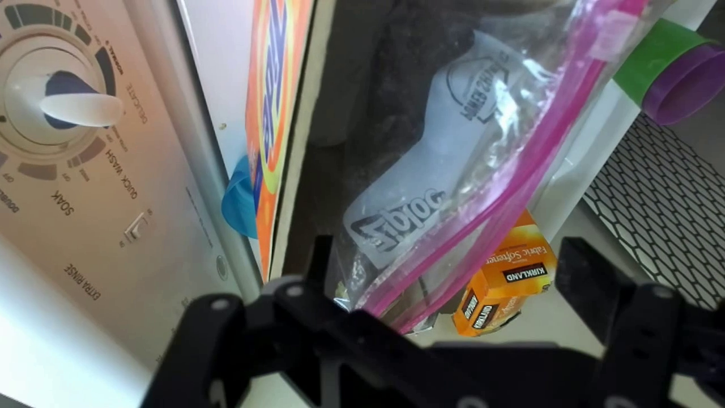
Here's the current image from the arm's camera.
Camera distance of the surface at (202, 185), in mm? Its depth is about 411 mm.
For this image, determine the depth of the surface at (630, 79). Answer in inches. 15.3 in or so.
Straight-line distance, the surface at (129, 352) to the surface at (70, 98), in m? Around 0.222 m, point to point.
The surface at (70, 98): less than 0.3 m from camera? yes
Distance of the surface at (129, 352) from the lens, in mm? Maybe 338 mm.
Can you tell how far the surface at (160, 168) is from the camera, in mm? Maybe 331 mm.
